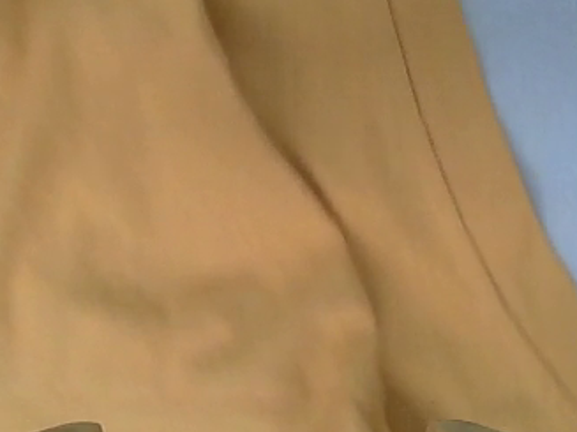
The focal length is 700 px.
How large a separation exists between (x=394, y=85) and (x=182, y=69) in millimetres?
56

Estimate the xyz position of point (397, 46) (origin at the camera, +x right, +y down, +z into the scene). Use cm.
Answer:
(2.6, -4.1, 16.9)

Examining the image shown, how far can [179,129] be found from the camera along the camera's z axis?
0.606ft

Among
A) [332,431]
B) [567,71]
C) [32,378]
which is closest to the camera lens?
[567,71]

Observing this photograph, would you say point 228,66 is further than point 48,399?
No

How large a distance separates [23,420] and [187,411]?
54 mm

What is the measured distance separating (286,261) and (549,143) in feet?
0.231

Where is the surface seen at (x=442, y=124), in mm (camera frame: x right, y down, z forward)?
(37, -22, 168)

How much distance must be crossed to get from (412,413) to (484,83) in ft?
0.276

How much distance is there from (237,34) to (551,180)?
85 millimetres

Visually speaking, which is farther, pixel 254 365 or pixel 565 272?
pixel 254 365

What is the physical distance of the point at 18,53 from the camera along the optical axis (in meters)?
0.193

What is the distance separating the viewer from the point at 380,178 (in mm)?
174

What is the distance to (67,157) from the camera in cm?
19.3

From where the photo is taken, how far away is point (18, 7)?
0.192 meters

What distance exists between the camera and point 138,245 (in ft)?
0.628

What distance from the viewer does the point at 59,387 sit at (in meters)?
0.203

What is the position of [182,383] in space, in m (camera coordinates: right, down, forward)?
(-0.030, 0.047, 0.194)

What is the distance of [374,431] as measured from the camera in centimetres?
18.2

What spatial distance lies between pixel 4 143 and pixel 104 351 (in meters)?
0.066

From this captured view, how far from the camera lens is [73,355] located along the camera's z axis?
201mm

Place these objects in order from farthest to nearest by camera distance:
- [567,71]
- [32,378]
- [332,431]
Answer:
[32,378] → [332,431] → [567,71]

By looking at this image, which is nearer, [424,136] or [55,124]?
[424,136]
